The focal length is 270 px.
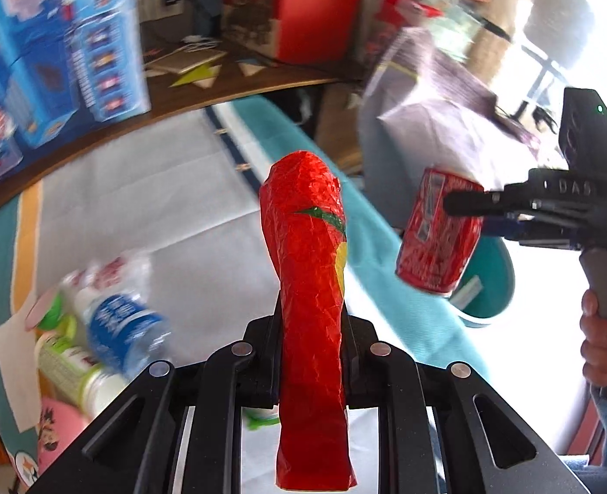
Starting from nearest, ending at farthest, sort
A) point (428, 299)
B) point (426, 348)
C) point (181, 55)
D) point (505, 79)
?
point (426, 348), point (428, 299), point (181, 55), point (505, 79)

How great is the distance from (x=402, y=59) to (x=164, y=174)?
0.468m

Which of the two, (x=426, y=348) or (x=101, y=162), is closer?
(x=426, y=348)

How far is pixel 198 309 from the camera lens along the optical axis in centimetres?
23.3

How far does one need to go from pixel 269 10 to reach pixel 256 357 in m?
0.585

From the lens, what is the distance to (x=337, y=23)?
428mm

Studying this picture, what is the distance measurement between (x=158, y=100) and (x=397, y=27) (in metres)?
0.505

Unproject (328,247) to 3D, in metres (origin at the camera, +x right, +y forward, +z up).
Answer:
(0.008, 0.090, 0.000)

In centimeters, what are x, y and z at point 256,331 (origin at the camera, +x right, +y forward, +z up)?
(-1.5, 8.5, -2.8)

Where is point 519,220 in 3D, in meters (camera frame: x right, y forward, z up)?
(0.172, 0.160, 0.019)

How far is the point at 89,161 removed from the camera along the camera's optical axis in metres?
0.297

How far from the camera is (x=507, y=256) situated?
0.392 m

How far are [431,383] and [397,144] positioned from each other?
525 mm

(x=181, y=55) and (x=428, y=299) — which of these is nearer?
(x=428, y=299)

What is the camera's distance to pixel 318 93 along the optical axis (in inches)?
20.38

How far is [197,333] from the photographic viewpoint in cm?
22.2

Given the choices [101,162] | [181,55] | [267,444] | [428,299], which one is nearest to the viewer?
[267,444]

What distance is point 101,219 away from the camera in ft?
0.852

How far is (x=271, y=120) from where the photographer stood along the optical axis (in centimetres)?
39.1

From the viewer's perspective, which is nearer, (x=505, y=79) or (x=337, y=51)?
(x=337, y=51)

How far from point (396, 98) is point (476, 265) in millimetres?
385

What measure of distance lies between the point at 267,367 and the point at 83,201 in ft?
1.184

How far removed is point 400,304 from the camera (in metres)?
0.263
